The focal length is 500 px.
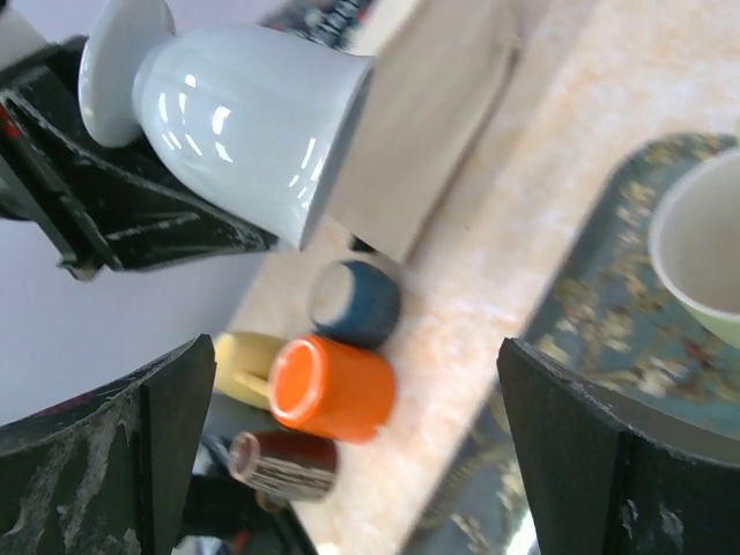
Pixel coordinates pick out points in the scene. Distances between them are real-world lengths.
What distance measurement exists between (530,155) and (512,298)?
13.6cm

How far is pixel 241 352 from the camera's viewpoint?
50.3cm

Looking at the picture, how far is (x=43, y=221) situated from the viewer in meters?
0.232

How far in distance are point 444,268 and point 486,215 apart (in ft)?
0.205

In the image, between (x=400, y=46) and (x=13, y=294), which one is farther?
(x=13, y=294)

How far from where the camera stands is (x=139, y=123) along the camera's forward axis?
20.4 cm

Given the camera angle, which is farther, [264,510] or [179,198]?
[264,510]

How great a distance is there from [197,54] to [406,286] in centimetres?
35.0

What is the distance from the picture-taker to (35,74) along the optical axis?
203 mm

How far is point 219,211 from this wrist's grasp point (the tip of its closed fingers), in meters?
0.113

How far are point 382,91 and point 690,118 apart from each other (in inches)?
9.53

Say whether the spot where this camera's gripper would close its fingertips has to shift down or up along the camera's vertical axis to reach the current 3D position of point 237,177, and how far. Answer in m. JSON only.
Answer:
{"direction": "up", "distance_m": 0.058}

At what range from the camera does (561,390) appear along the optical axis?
0.339 ft

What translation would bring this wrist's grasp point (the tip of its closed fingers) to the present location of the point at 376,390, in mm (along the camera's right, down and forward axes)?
(9, 80, 301)

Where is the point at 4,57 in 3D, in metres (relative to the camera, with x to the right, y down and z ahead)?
(-0.155, -0.093, 0.210)

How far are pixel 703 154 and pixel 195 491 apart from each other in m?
0.529

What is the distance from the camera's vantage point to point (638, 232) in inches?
13.64

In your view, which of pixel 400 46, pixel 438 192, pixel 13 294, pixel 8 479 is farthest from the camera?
pixel 13 294

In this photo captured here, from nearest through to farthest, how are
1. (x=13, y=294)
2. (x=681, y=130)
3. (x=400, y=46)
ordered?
(x=681, y=130)
(x=400, y=46)
(x=13, y=294)

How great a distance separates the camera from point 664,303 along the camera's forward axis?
31.5 centimetres

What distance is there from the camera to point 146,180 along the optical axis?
0.220 meters

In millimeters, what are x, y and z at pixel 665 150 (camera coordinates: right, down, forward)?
(206, -88, 346)

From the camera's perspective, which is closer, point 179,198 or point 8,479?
point 8,479

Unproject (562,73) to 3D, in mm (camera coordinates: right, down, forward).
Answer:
(176, -186, 456)

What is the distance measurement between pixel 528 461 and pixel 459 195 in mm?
396

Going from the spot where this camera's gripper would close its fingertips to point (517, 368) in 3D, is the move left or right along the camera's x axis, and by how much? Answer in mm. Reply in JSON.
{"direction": "right", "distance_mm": 43}

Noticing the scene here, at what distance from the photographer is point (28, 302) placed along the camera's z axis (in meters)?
0.659
